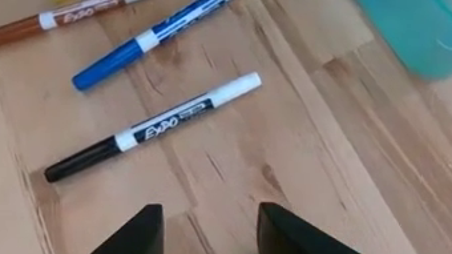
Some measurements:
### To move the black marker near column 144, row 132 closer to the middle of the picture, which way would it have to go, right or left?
right

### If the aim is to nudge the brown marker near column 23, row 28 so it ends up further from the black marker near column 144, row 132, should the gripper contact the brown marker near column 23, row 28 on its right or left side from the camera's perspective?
right

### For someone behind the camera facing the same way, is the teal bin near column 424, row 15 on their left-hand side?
no

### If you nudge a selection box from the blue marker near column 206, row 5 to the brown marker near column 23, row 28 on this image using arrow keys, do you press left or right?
left

